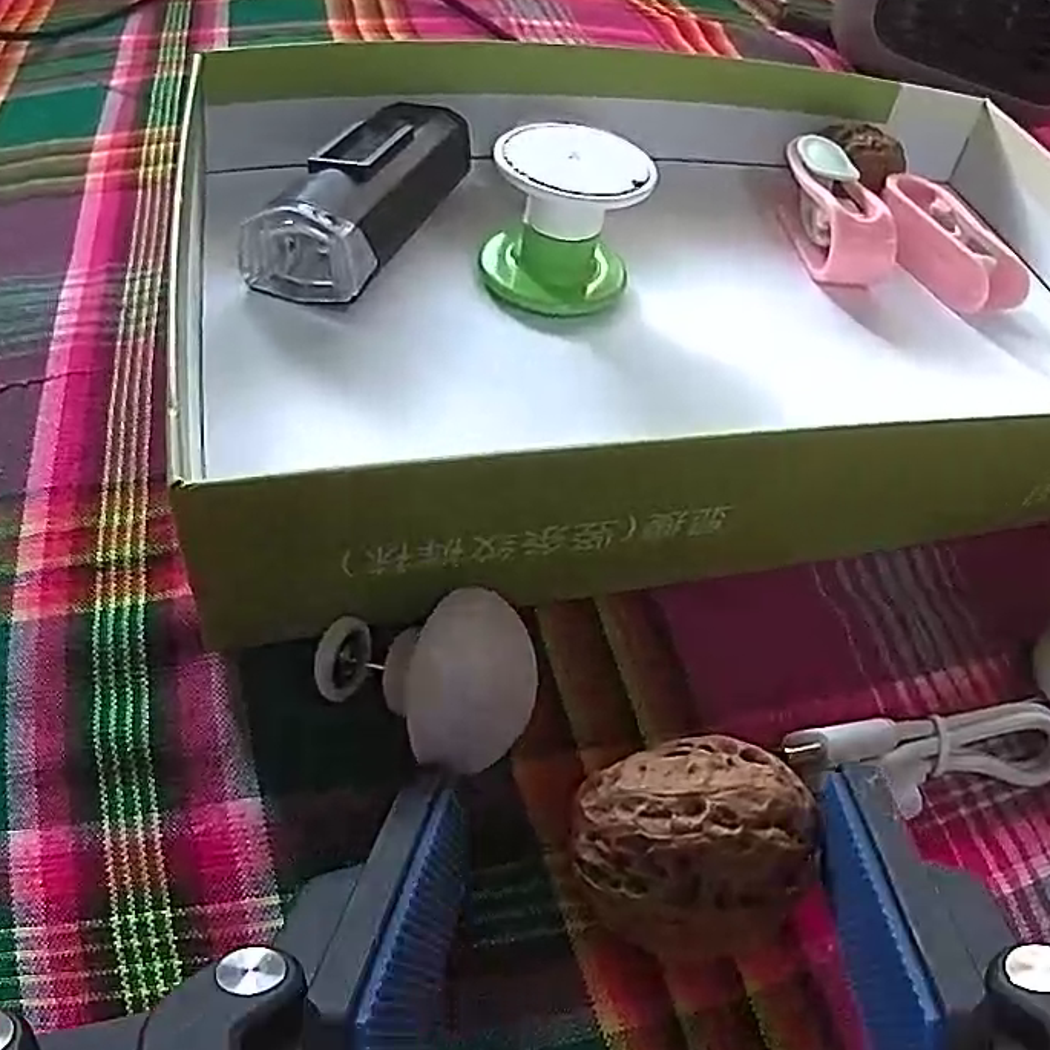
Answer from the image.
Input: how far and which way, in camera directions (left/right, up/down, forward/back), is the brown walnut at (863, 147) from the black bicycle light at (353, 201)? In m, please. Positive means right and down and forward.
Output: 0.122, -0.044, 0.070
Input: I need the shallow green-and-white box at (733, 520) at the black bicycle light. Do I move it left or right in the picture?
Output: left
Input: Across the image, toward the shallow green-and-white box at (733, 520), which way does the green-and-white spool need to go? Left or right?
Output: right
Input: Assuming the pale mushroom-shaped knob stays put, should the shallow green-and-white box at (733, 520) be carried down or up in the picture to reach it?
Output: down
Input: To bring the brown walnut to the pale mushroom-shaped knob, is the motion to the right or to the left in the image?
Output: left
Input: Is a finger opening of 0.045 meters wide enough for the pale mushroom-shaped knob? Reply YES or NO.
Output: YES.
